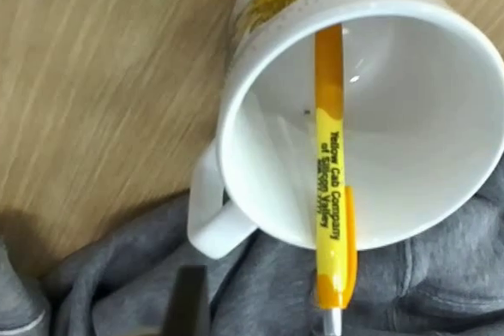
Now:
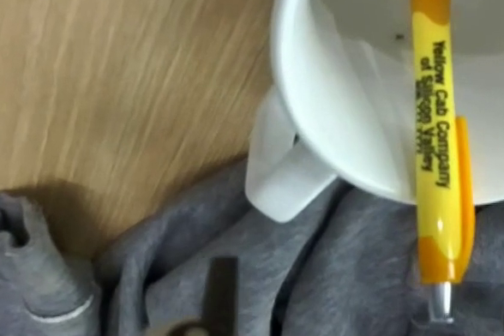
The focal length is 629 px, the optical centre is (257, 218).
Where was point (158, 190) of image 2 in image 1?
[103, 220]
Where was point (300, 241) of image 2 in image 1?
[226, 268]
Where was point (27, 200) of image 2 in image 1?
out of view
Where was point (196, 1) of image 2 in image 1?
[146, 74]
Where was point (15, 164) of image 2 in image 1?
out of view
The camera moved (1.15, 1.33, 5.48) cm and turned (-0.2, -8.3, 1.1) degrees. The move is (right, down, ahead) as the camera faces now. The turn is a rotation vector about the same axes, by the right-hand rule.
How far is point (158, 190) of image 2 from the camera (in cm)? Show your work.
In image 1: (103, 220)
Lens distortion: small
Corrected for the turn = (103, 220) rotated by (0.2, 8.3, -1.1) degrees = (197, 220)
Parallax in x = 197 - 158 = 39 px
Pixels from centre = 197 - 257 = -60 px
Depth = (focal length * move right - pixels from centre * move ahead) / parallax = (629 * 1.15 - (-60) * 5.48) / 39 = (723.35 - (-328.8)) / 39 = 1052.15 / 39 = 27.0 cm
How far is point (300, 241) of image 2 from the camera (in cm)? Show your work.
In image 1: (226, 268)
Lens distortion: small
Corrected for the turn = (226, 268) rotated by (0.2, 8.3, -1.1) degrees = (318, 266)
Parallax in y = 266 - 241 = 25 px
Pixels from centre = 266 - 218 = 48 px
Depth = (focal length * move down - pixels from centre * move ahead) / parallax = (629 * 1.33 - 48 * 5.48) / 25 = (836.57 - 263.04) / 25 = 573.53 / 25 = 22.9 cm
